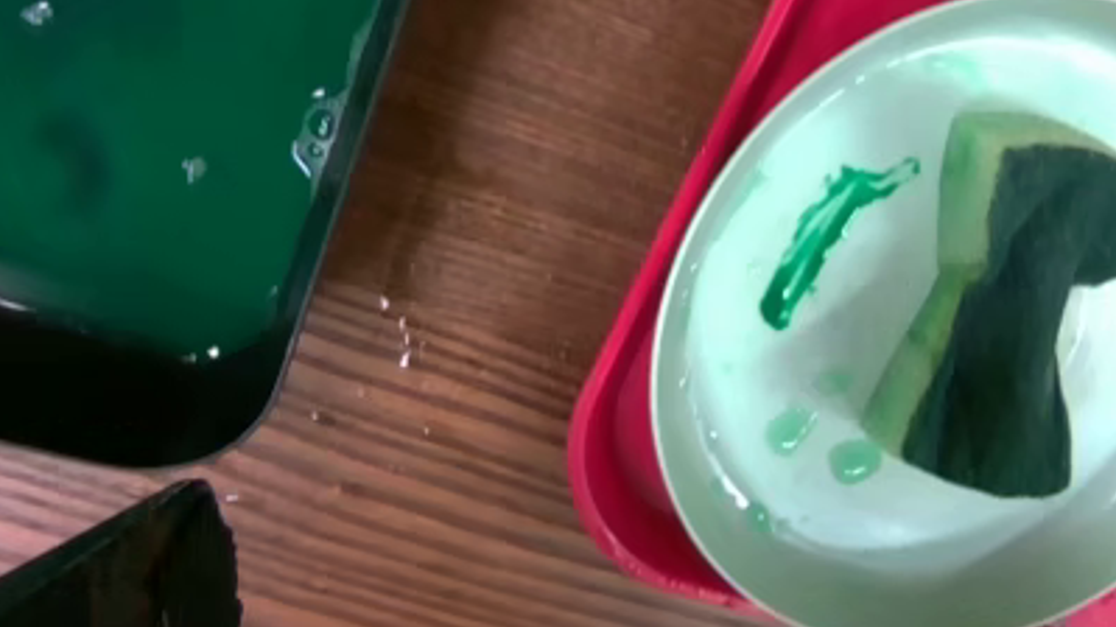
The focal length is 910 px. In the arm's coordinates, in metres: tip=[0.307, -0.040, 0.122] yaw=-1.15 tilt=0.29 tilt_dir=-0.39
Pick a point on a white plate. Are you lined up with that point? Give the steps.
White plate: pixel (904, 561)
Where the gripper would land: (572, 208)
Error right in the image ≈ 0.096 m
Error up in the image ≈ -0.112 m
Image right, in the arm's axes = (cos(yaw), sin(yaw)) = (cos(-1.15), sin(-1.15)) = (0.408, -0.913)
Image up, in the arm's axes = (-sin(yaw), cos(yaw)) = (0.913, 0.408)
Move = error right × image right + error up × image up = 0.096 × (0.408, -0.913) + (-0.112) × (0.913, 0.408) = (-0.063, -0.133) m
New position = tip + move = (0.307, -0.040) + (-0.063, -0.133) = (0.244, -0.173) m
Length of the move = √((-0.063)² + (-0.133)²) = 0.147 m
Lined up (within 0.02 m)? 0.147 ≥ 0.02, so no
